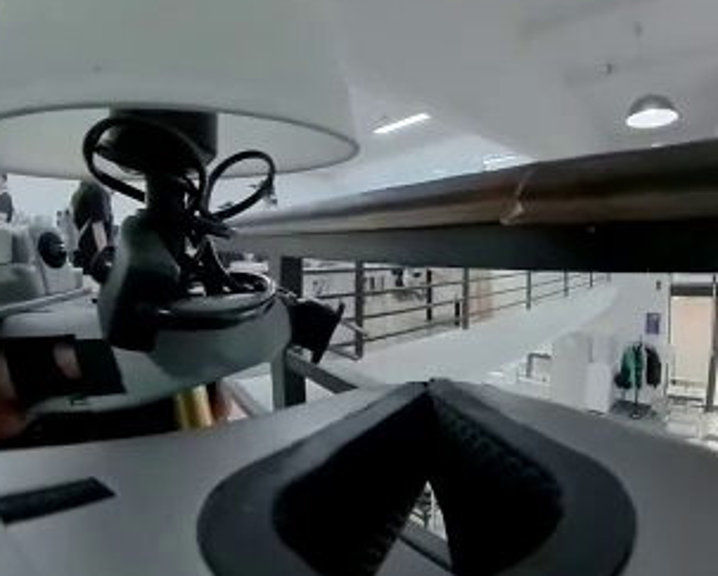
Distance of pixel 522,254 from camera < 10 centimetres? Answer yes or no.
no
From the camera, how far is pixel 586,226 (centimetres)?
20.5 centimetres
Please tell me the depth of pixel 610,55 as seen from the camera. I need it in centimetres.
328.0 centimetres
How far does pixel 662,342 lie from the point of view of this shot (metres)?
6.014 metres
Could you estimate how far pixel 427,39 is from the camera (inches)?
115.7 inches
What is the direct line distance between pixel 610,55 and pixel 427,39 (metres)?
2.707 metres
